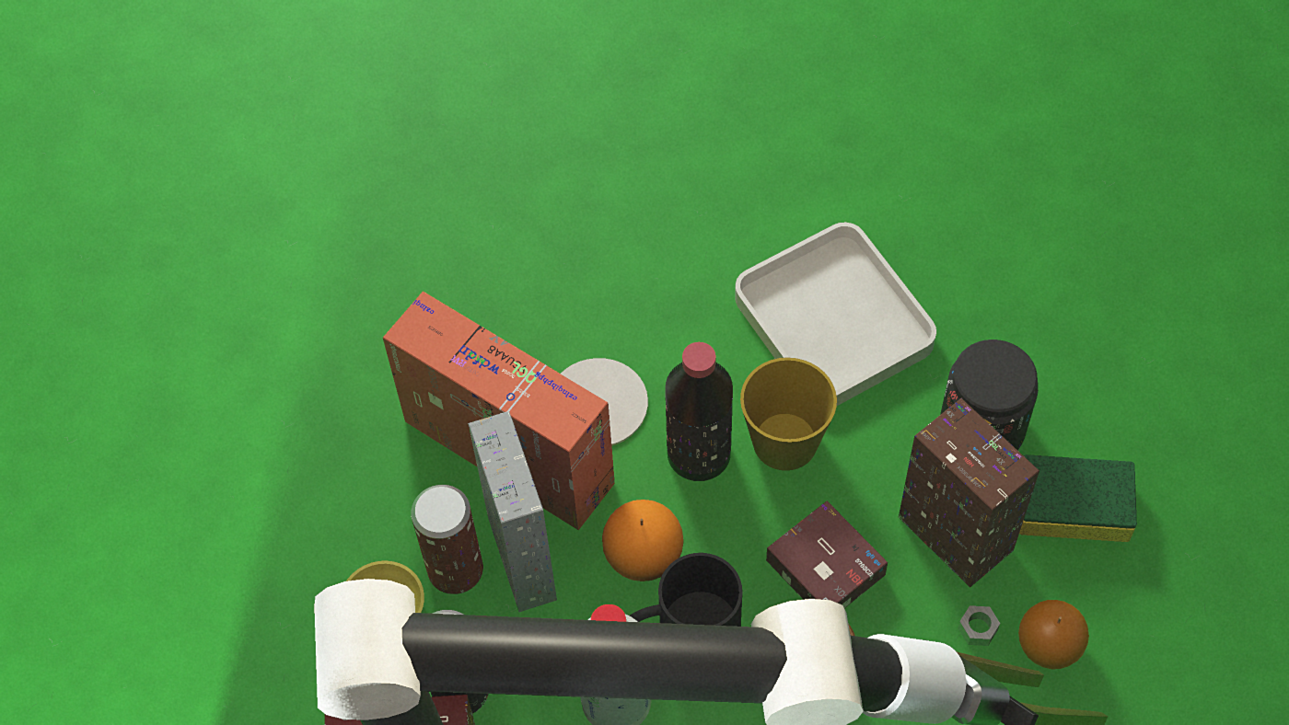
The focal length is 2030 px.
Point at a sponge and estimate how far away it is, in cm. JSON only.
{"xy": [1082, 499], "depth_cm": 191.2}
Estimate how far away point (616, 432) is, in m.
1.996
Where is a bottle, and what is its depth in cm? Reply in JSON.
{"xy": [699, 415], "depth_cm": 185.6}
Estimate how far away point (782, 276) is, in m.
2.082
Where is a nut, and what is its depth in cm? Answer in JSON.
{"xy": [979, 615], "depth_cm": 188.6}
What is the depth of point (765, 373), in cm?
194.3
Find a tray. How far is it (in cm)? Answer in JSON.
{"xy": [837, 309], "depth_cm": 206.1}
